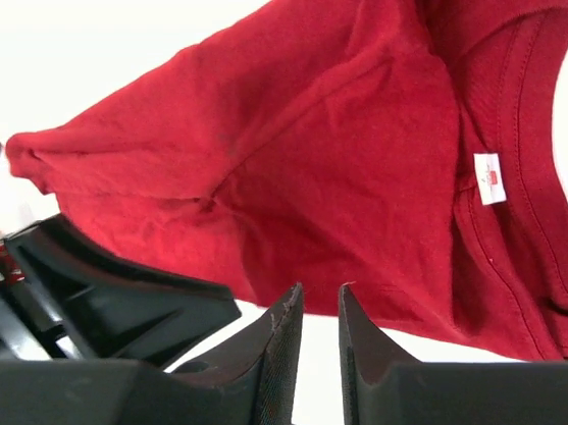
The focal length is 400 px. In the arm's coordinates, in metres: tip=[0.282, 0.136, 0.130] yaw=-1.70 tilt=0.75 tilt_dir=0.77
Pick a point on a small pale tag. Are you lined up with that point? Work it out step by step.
Small pale tag: at (487, 165)
Going straight down, the gripper lands at: (435, 213)
Error right in the image ≈ 0.022 m
Error up in the image ≈ 0.029 m
Image right, in the arm's axes = (cos(yaw), sin(yaw)) = (cos(-1.70), sin(-1.70)) = (-0.129, -0.992)
Image up, in the arm's axes = (-sin(yaw), cos(yaw)) = (0.992, -0.129)
Move = error right × image right + error up × image up = 0.022 × (-0.129, -0.992) + 0.029 × (0.992, -0.129) = (0.026, -0.026) m
Target = tip + move = (0.282, 0.136) + (0.026, -0.026) = (0.308, 0.110) m
Distance to move = √(0.026² + (-0.026)²) = 0.037 m
Lined up (within 0.02 m)? 0.037 ≥ 0.02, so no
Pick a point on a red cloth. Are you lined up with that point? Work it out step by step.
Red cloth: at (300, 147)
Going straight down, the gripper lands at: (435, 213)
Error right in the image ≈ -0.098 m
Error up in the image ≈ 0.026 m
Image right, in the arm's axes = (cos(yaw), sin(yaw)) = (cos(-1.70), sin(-1.70)) = (-0.129, -0.992)
Image up, in the arm's axes = (-sin(yaw), cos(yaw)) = (0.992, -0.129)
Move = error right × image right + error up × image up = -0.098 × (-0.129, -0.992) + 0.026 × (0.992, -0.129) = (0.038, 0.094) m
Target = tip + move = (0.282, 0.136) + (0.038, 0.094) = (0.320, 0.230) m
Distance to move = √(0.038² + 0.094²) = 0.101 m
Lined up (within 0.02 m)? 0.101 ≥ 0.02, so no
